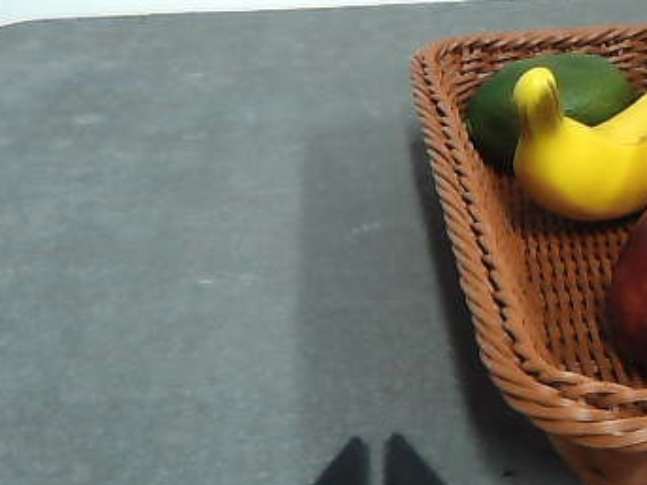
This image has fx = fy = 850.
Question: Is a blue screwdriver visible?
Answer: no

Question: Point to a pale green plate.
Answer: No pale green plate in view, so I can't say.

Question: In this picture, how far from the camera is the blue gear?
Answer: There isn't a blue gear in this view.

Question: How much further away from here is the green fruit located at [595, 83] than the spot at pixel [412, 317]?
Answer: 5.2 centimeters.

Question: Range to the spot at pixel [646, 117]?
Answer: It's roughly 36.3 centimeters from the lens.

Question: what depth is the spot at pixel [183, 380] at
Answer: Close to 32.0 centimeters.

